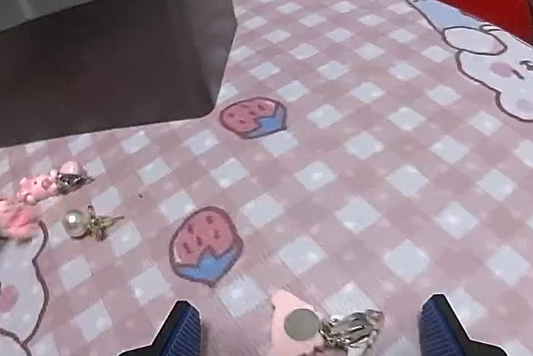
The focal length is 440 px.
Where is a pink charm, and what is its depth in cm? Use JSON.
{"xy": [297, 335], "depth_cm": 12.8}
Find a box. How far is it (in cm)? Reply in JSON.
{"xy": [115, 37], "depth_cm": 16.1}
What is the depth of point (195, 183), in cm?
17.1
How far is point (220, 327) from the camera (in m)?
0.13
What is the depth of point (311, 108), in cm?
19.1
